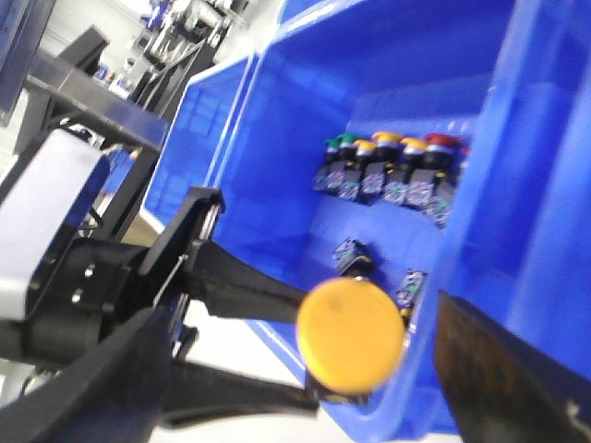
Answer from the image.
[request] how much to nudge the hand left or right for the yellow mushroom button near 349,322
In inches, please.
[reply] right by 0.7 inches
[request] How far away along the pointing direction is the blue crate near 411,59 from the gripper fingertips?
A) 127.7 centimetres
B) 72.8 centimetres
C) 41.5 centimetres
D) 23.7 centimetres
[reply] C
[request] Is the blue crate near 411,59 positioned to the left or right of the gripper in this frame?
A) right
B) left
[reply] A
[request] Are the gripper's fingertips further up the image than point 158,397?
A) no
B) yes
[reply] B
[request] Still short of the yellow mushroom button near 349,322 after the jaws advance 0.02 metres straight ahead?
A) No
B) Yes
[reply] B
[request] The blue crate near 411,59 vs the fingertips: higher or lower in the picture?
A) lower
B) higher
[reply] B
